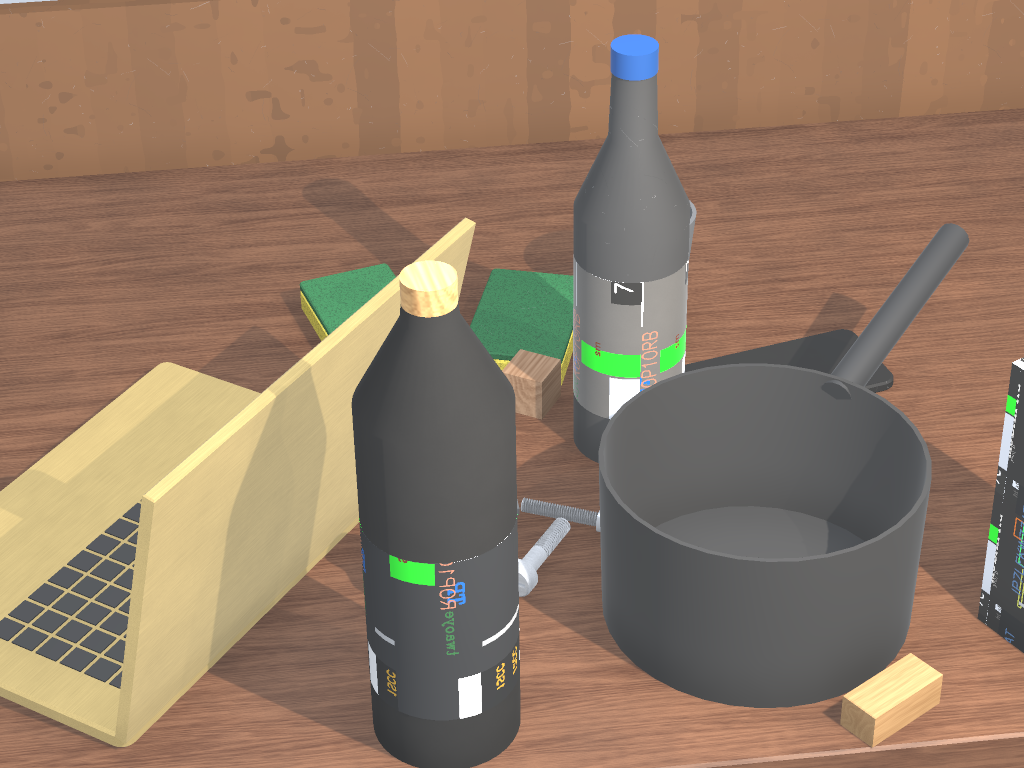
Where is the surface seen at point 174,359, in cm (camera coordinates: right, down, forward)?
(-24.8, -1.8, 166.4)

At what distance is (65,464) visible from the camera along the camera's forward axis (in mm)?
1540

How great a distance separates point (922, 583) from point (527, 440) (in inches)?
11.71

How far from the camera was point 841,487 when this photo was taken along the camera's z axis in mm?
1468

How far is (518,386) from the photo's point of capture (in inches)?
62.53

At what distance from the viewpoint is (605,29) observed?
6.144 feet

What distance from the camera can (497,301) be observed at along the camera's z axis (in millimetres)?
1675

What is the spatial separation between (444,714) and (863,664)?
259 millimetres

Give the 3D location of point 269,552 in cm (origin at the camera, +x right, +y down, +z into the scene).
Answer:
(-14.8, 10.3, 137.9)

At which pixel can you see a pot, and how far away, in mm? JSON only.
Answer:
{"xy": [769, 499], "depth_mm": 1499}

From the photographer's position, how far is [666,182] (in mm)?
1443

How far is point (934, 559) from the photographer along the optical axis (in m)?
1.462

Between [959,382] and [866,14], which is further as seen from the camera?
[866,14]

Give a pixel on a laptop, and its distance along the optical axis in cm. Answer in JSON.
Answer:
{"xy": [190, 525], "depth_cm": 124.8}

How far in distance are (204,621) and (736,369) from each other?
1.226ft

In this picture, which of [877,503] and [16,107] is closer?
[877,503]

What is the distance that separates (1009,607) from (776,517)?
0.583 feet

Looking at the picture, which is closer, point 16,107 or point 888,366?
point 888,366

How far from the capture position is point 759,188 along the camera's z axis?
185.7 centimetres
